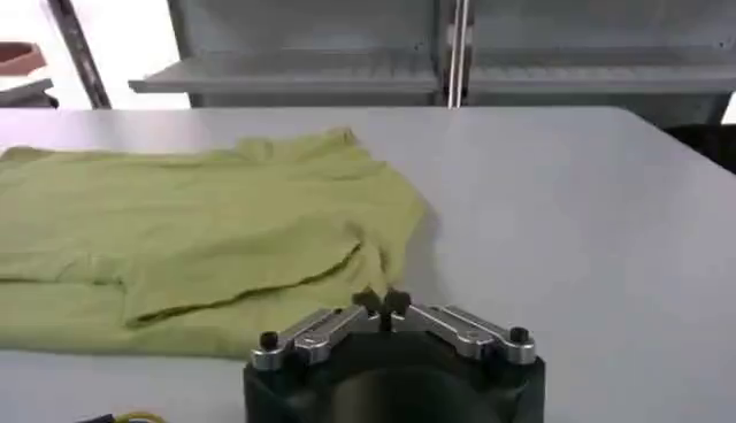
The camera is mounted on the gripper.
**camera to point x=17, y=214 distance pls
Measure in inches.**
Roughly 13.9 in from the viewpoint.

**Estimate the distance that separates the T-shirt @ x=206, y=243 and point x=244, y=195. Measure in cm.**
About 8.9 cm apart.

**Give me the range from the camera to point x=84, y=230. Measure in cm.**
It's 33.0 cm away.

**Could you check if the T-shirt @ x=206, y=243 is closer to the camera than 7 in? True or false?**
False

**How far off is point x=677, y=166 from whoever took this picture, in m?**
Around 0.415 m.

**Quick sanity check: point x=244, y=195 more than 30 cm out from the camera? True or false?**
True

